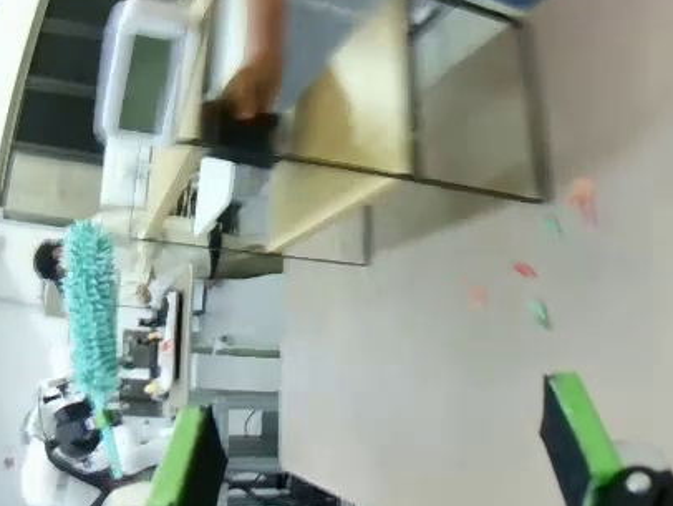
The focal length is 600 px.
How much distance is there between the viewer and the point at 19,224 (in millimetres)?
5296

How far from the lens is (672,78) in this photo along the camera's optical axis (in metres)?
0.419

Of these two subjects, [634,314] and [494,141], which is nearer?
[634,314]

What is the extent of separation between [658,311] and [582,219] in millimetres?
122

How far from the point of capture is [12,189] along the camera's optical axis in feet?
17.352

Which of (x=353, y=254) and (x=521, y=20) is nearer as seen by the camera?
(x=521, y=20)

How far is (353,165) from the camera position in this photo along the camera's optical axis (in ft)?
1.804

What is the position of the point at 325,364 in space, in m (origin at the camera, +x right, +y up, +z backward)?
(-0.020, -0.196, -1.036)

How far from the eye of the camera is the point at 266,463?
266.3cm

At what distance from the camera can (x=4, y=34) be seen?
512.8 cm

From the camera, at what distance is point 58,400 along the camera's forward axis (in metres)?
0.963

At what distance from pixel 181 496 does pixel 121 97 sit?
17.59 inches

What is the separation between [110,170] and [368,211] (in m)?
4.301

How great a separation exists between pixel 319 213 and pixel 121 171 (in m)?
4.482

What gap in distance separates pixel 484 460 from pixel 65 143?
5.909 meters

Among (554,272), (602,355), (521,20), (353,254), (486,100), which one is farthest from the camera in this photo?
(353,254)

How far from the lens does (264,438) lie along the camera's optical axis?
2981 mm

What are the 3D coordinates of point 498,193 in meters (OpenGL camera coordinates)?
(0.155, 0.057, -0.554)

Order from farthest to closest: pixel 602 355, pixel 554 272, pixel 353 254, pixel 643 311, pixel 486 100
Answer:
1. pixel 353 254
2. pixel 486 100
3. pixel 554 272
4. pixel 602 355
5. pixel 643 311

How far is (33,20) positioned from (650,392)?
641.9 cm

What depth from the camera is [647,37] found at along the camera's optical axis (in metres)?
0.442

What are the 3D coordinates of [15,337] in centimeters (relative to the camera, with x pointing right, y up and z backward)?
(-312.8, -85.6, -519.1)

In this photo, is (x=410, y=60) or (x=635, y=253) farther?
(x=410, y=60)
